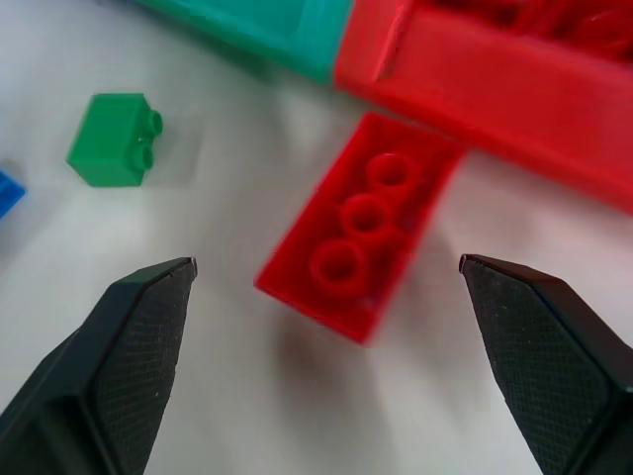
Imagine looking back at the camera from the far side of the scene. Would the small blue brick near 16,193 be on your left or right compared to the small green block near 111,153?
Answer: Right
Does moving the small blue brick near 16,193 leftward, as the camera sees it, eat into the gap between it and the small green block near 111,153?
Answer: No
